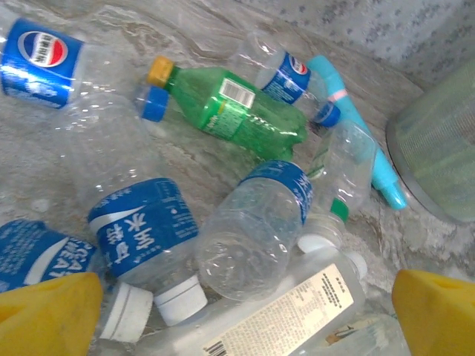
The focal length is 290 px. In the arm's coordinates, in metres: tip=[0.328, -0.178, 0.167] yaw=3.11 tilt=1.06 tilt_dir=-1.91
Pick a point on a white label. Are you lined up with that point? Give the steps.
White label: pixel (237, 93)
Spot straight below the gripper: (157, 318)
Error right in the picture ≈ 0.036 m
Error up in the picture ≈ 0.184 m
Picture right, in the arm's axes = (cos(yaw), sin(yaw)) = (cos(3.11), sin(3.11)) = (-1.000, 0.032)
Picture up, in the arm's axes = (-sin(yaw), cos(yaw)) = (-0.032, -1.000)
Move = error right * picture right + error up * picture up = 0.036 * (-1.000, 0.032) + 0.184 * (-0.032, -1.000) = (-0.042, -0.183) m
New position = tip + move = (0.328, -0.178) + (-0.042, -0.183) = (0.286, -0.361) m
Length of the move = sqrt((-0.042)^2 + (-0.183)^2) = 0.188 m
Lined up (within 0.02 m)? 0.188 >= 0.02, so no
